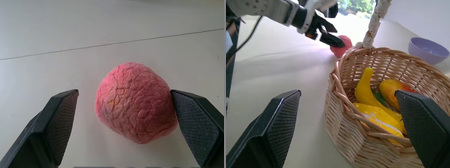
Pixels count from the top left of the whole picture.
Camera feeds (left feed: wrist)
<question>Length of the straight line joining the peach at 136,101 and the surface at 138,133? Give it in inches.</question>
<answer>0.8 inches</answer>
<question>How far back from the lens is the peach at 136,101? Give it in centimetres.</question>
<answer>8.7 centimetres</answer>
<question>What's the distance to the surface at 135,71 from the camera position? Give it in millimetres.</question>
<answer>97 millimetres</answer>
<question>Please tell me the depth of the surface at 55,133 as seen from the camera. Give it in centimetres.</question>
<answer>6.5 centimetres</answer>
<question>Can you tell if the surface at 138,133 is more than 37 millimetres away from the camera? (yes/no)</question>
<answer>yes</answer>
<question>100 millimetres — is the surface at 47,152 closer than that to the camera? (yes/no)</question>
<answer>yes</answer>
